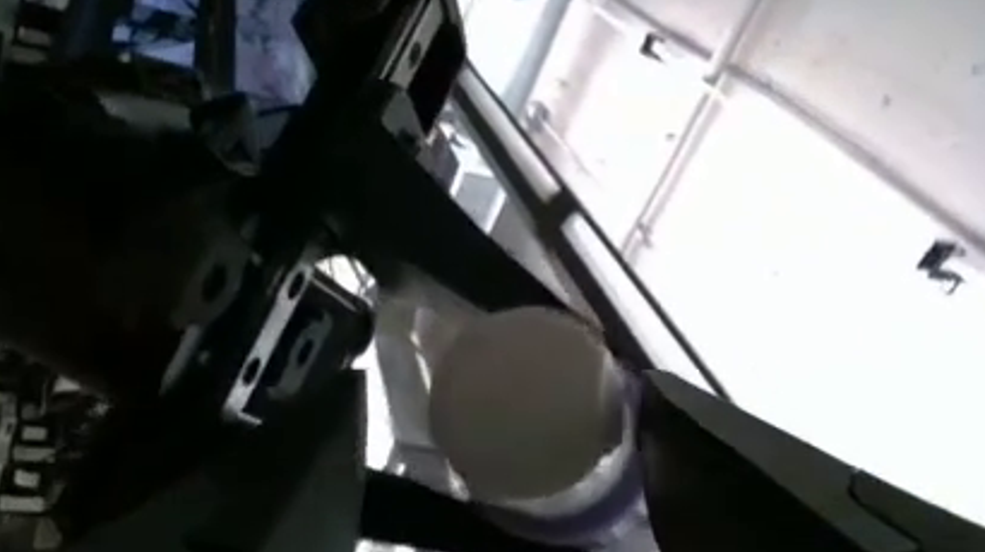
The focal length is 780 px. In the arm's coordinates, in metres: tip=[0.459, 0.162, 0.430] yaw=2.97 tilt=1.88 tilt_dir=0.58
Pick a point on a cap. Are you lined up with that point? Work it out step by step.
Cap: pixel (517, 397)
Spot straight below the gripper: (504, 401)
Gap right in the picture ~ 0.003 m
Gap up in the picture ~ 0.000 m
Picture right, in the arm's axes = (cos(yaw), sin(yaw)) = (cos(2.97), sin(2.97)) = (-0.985, 0.171)
Picture up, in the arm's axes = (-sin(yaw), cos(yaw)) = (-0.171, -0.985)
Move = gap right * picture right + gap up * picture up = 0.003 * (-0.985, 0.171) + 0.000 * (-0.171, -0.985) = (-0.003, 0.001) m
New position = tip + move = (0.459, 0.162) + (-0.003, 0.001) = (0.456, 0.163) m
Length of the move = sqrt((-0.003)**2 + 0.001**2) = 0.003 m
Lined up (within 0.02 m)? 0.003 < 0.02, so yes
